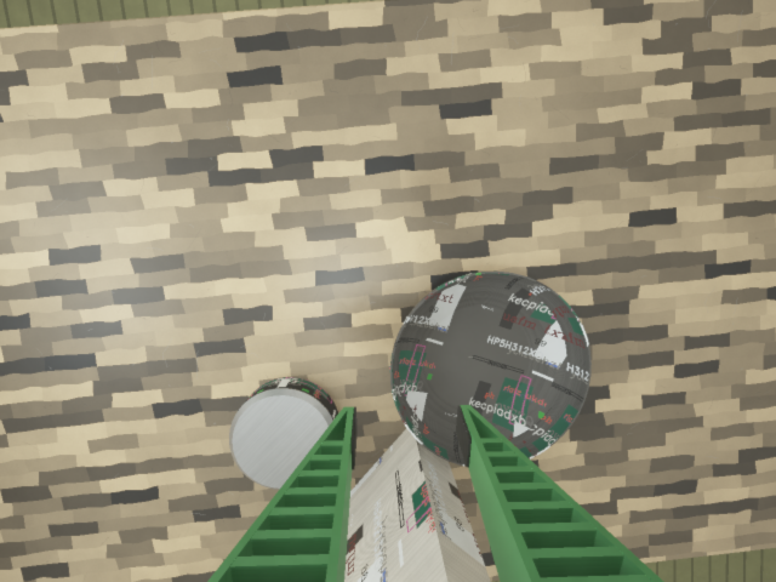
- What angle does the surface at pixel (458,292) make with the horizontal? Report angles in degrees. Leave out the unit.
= 38
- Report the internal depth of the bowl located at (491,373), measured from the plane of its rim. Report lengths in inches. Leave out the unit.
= 1.5
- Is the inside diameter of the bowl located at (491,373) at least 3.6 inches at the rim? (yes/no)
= Yes
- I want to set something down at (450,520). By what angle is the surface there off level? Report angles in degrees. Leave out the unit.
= 90
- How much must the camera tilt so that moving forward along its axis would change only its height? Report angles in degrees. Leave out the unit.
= 7
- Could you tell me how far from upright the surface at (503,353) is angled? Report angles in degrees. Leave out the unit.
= 90
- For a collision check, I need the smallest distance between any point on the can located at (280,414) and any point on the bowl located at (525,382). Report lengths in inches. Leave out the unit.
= 2.0
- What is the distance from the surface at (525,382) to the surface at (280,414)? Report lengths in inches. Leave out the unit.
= 8.2
